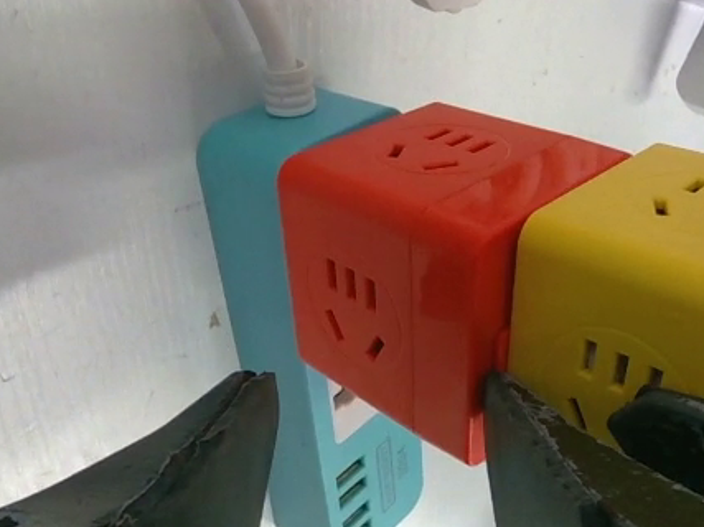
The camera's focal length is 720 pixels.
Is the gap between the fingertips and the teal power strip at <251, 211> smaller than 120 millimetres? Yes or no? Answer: yes
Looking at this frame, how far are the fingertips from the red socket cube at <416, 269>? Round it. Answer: 0.03 metres
